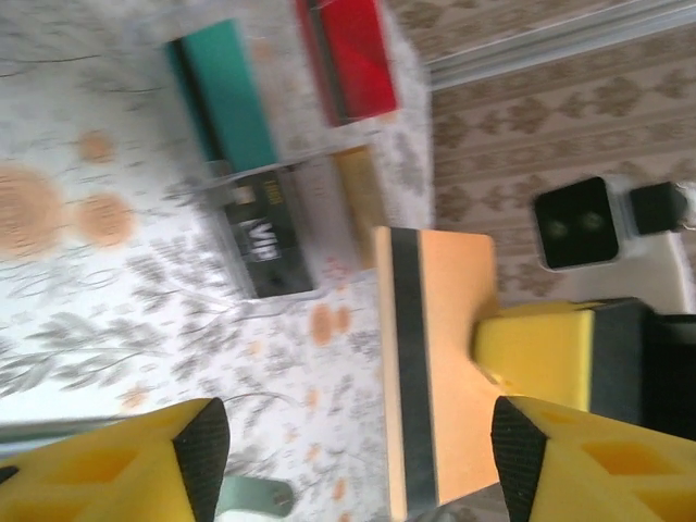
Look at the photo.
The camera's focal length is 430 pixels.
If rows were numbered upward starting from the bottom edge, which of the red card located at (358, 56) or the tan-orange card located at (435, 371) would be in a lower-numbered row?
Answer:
the tan-orange card
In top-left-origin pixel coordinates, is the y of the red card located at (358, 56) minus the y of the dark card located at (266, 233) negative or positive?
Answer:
negative
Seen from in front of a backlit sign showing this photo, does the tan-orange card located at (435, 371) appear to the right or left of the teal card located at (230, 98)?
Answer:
right
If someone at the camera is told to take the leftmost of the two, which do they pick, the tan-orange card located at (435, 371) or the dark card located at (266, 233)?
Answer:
the dark card
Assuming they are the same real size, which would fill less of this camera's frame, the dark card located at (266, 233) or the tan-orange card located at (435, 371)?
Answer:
the dark card
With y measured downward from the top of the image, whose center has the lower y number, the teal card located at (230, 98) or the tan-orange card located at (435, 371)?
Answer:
the teal card
